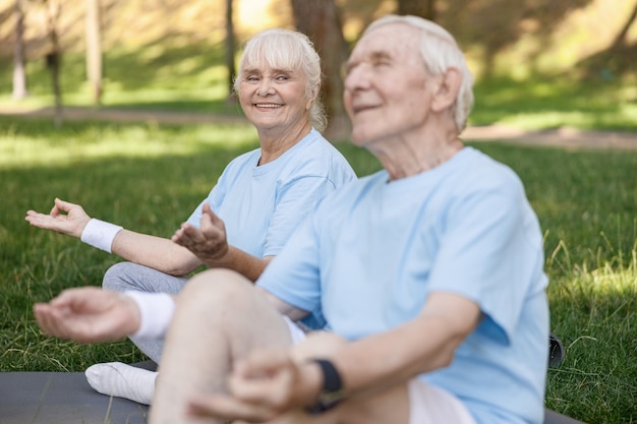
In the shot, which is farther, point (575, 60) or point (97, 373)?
point (575, 60)

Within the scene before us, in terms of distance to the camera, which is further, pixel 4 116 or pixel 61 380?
pixel 4 116

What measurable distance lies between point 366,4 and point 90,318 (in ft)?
91.5

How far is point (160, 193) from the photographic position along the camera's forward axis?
27.2 ft

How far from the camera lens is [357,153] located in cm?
1070

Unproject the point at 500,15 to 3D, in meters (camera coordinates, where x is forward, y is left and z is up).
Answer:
(25.73, -4.73, 5.12)

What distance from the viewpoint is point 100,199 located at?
7.94 metres

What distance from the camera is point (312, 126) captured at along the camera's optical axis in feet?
12.0

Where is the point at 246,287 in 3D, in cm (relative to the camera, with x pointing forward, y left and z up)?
(213, 16, -16)

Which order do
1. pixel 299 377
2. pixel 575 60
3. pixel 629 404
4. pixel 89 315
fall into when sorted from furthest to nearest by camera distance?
pixel 575 60
pixel 629 404
pixel 89 315
pixel 299 377

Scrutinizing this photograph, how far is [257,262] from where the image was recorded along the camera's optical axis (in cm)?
308

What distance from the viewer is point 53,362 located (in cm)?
401

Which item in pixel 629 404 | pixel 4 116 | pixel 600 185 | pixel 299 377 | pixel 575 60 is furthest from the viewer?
pixel 575 60

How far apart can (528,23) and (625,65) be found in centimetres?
397

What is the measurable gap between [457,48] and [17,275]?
11.8 feet

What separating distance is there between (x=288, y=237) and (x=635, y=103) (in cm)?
1624

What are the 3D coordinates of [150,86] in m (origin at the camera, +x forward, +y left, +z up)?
(27.11, 4.62, 3.43)

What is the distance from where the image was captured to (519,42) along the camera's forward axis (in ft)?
78.9

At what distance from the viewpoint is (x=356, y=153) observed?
35.0ft

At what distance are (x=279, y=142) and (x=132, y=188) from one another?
5.28 m

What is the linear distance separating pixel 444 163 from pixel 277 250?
3.31 feet

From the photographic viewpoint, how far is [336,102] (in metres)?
12.3
